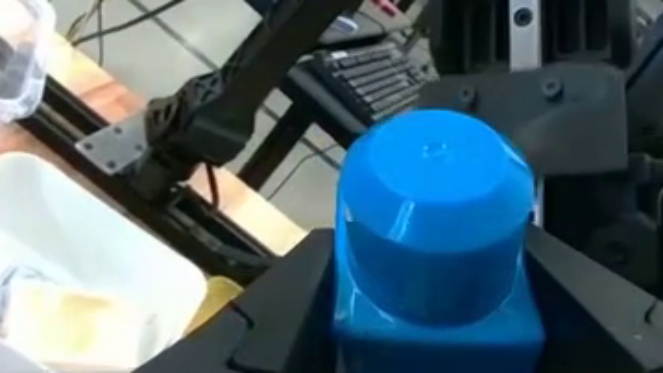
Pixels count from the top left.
Q1. How far away from the viewer does pixel <185, 19> sit? Answer in inches. Return JSON.
A1. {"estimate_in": 126.7}

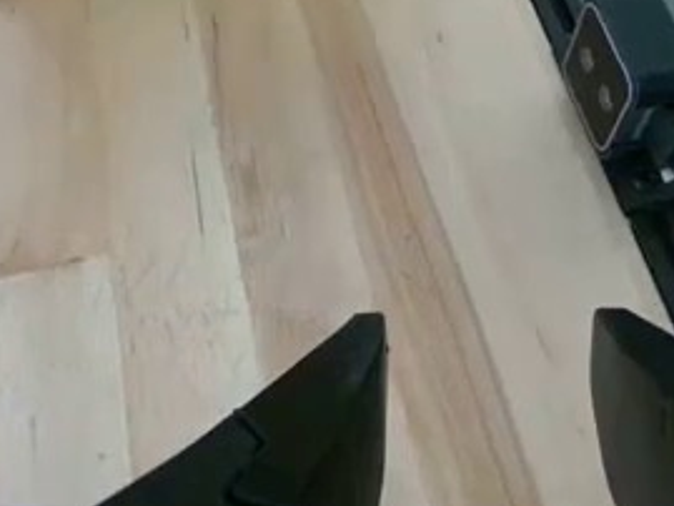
Q2. How far away from the viewer does pixel <23, 374> sit? Answer in inches. Return JSON.
A2. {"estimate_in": 11.6}

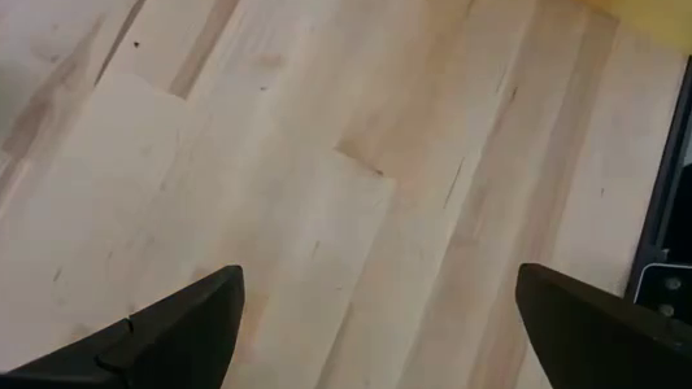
Q3. How far away from the viewer does pixel <491, 96> sit? Answer in inches. Return JSON.
A3. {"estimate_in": 11.2}

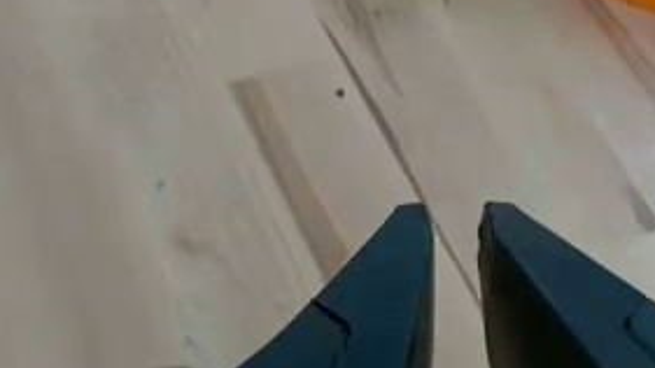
Q4. How far away from the viewer does pixel <469, 159> sit? Answer in inches. Return JSON.
A4. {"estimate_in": 10.8}

